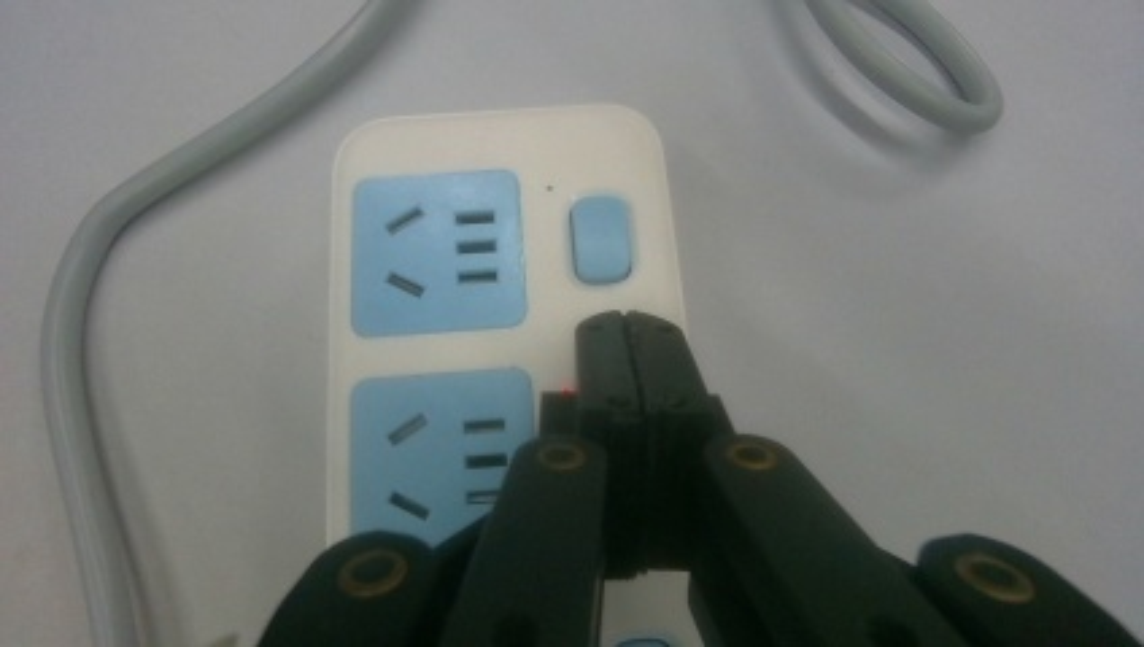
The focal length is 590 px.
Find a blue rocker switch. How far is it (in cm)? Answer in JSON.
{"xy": [603, 241], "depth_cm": 11.7}
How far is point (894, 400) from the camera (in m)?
0.14
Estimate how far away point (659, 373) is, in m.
0.08
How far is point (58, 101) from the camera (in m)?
0.15
